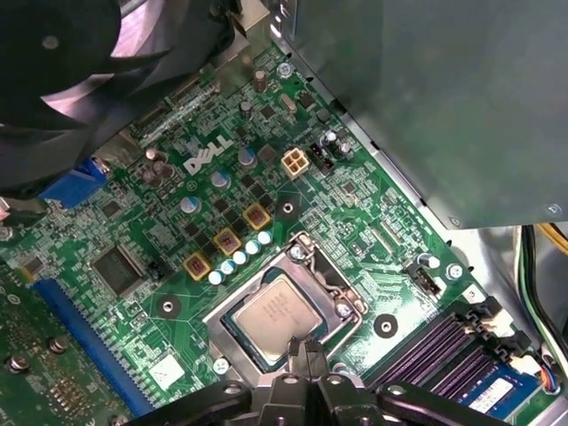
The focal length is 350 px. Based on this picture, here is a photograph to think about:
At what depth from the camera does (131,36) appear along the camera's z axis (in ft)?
0.393

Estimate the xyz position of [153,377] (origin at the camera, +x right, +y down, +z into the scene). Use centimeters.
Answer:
(-6.2, 7.7, 16.7)

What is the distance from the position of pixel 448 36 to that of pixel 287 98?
0.090 meters

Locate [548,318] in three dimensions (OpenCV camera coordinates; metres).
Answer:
(0.130, 0.050, 0.171)

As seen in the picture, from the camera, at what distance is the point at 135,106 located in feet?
0.408

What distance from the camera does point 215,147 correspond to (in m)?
0.177

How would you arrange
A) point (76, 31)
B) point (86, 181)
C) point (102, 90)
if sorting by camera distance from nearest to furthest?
point (76, 31) → point (102, 90) → point (86, 181)

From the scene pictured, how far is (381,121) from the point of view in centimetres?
16.5

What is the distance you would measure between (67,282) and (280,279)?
0.103 metres

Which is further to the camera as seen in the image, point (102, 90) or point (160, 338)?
point (160, 338)

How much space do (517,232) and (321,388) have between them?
0.124m

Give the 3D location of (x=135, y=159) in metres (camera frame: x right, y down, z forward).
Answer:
(-0.073, -0.029, 0.172)

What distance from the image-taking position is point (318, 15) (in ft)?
0.481

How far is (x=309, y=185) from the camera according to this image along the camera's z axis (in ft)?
0.579

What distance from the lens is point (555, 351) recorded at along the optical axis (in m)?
0.167

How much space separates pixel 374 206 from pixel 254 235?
0.062 metres

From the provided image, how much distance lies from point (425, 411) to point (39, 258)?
0.178m

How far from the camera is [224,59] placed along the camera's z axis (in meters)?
0.149

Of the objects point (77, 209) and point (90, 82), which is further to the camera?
point (77, 209)

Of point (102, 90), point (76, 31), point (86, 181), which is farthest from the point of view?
point (86, 181)

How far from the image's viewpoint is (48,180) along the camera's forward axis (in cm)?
11.8

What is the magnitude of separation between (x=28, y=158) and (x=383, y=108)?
0.136 metres

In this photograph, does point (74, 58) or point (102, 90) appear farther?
point (102, 90)
